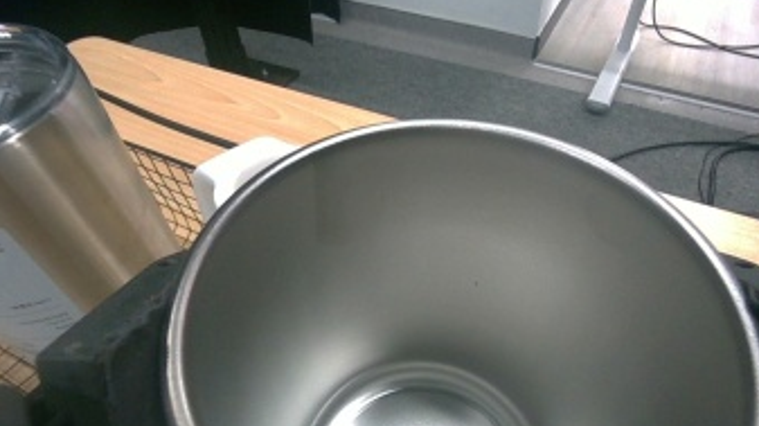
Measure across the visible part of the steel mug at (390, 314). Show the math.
Real size ≈ 8.0 cm
Endpoints: (172, 314), (748, 314)
Size in the image = 748 - 172 = 576 px
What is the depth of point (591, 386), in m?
0.09
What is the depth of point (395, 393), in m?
0.12
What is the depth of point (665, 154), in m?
1.36
